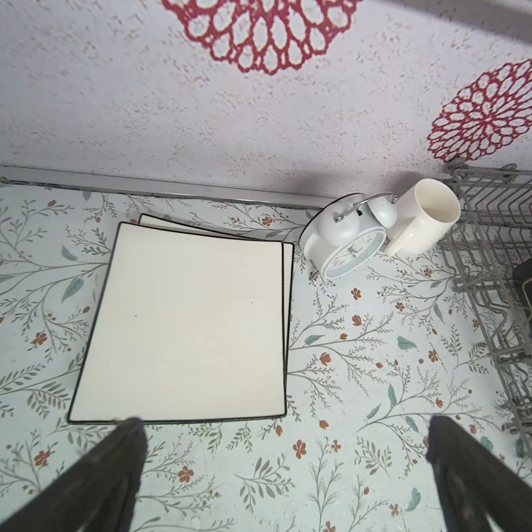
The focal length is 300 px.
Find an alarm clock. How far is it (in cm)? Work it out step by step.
Pixel: (342, 237)
Edge pixels: (309, 260), (396, 197)
Apparent size = sqrt((396 - 309)^2 + (260 - 197)^2) = 107 px
Real size ≈ 12.7 cm
Depth = focal length * real size / apparent size = 300 * 12.7 / 107 = 35.6 cm
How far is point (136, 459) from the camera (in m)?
0.08
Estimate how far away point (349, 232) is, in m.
0.33
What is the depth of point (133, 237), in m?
0.39
